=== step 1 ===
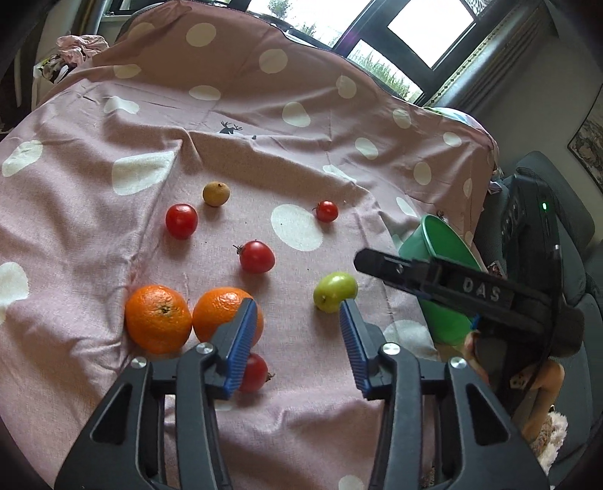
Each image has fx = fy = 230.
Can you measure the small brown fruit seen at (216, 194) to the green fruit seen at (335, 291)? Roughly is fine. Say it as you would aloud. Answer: six inches
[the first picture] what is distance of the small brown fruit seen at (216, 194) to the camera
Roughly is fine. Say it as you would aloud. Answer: eight inches
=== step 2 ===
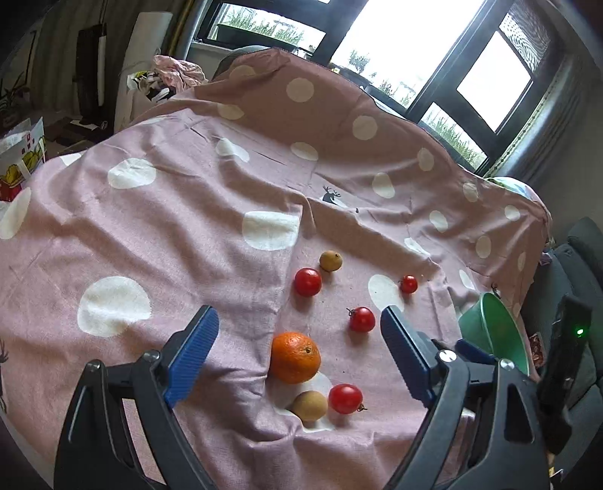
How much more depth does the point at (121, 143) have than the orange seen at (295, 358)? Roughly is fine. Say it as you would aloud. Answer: four inches
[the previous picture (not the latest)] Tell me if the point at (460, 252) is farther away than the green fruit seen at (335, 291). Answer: yes
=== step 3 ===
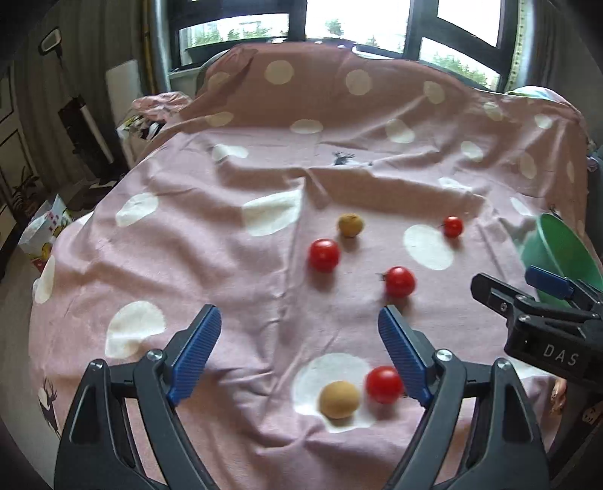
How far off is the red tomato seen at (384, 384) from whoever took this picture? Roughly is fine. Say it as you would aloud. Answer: five inches
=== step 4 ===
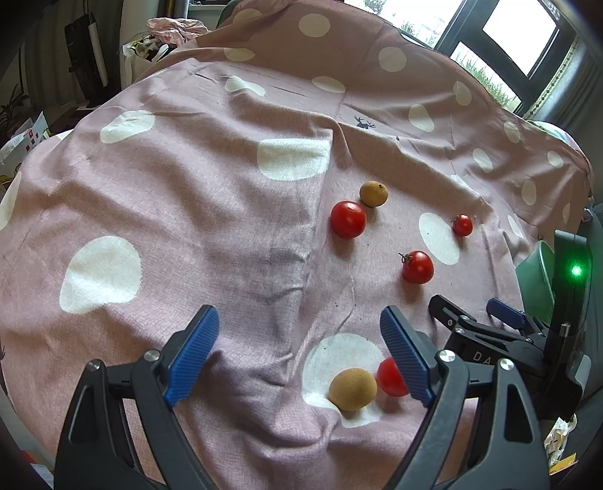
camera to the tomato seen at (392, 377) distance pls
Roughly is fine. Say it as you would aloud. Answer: five inches
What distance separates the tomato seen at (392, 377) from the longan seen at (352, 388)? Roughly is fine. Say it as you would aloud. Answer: one inch
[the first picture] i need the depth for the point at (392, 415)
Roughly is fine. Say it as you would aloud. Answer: two inches
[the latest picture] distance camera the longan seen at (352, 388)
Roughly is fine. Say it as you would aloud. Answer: four inches
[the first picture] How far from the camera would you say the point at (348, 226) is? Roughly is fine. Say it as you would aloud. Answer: twelve inches
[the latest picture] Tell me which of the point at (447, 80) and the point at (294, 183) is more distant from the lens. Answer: the point at (447, 80)
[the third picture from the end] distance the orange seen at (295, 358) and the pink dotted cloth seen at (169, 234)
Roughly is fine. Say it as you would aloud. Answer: seven inches
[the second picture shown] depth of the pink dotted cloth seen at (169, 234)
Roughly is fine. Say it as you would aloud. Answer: eight inches
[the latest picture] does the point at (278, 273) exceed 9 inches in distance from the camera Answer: no
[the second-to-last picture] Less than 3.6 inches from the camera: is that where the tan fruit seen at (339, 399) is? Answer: no
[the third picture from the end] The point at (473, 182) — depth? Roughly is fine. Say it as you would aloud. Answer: twenty-three inches
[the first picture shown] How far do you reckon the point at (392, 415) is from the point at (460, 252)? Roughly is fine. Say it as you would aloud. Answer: sixteen inches
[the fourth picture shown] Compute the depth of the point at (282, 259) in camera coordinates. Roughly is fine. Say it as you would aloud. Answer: five inches
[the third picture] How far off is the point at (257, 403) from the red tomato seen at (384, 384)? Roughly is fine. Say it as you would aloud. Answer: three inches
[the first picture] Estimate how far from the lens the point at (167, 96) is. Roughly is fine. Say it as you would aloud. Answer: twelve inches
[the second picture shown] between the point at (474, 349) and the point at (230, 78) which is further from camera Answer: the point at (230, 78)
